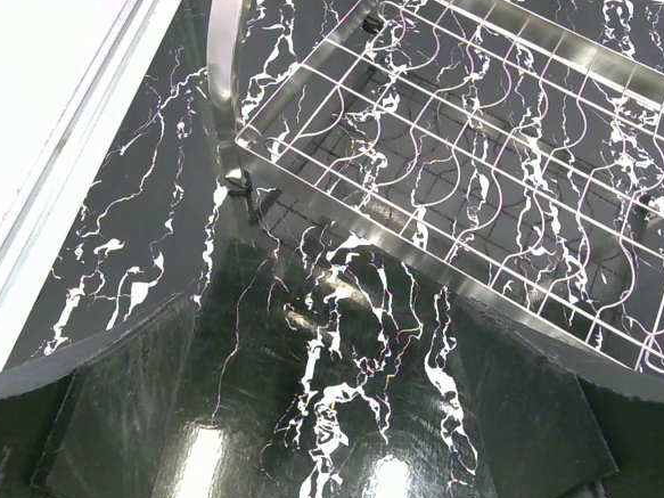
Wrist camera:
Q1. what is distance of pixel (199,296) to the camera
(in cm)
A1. 35.1 centimetres

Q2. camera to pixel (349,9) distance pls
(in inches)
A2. 19.9 inches

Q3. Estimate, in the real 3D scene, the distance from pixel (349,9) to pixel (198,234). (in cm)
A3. 32.1 centimetres

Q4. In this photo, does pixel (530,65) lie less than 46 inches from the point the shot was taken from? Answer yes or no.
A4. Yes

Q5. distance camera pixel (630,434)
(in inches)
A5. 2.5 inches

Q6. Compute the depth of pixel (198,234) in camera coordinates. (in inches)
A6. 14.7 inches

